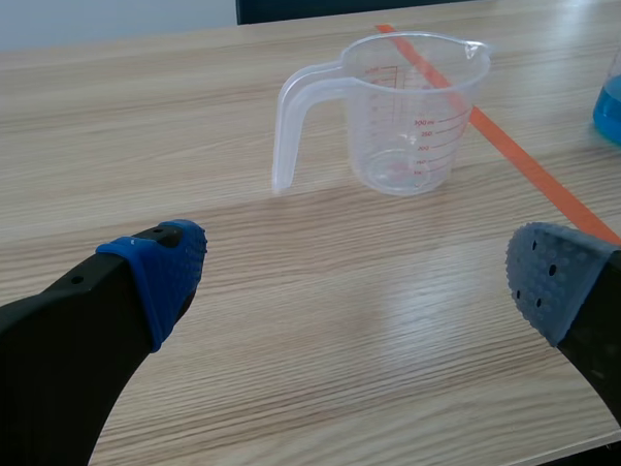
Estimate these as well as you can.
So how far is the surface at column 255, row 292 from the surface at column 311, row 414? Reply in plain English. roughly 0.079 meters
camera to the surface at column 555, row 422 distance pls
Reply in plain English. 0.177 meters from the camera.
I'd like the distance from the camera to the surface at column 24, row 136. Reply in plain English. The camera is 0.378 meters from the surface at column 24, row 136.
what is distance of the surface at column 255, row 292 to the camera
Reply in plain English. About 0.238 meters from the camera.
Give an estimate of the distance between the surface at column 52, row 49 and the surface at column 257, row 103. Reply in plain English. approx 0.330 meters
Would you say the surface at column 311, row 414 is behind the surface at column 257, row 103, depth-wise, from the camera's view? no
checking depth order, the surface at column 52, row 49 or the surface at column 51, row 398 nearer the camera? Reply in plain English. That would be the surface at column 51, row 398.
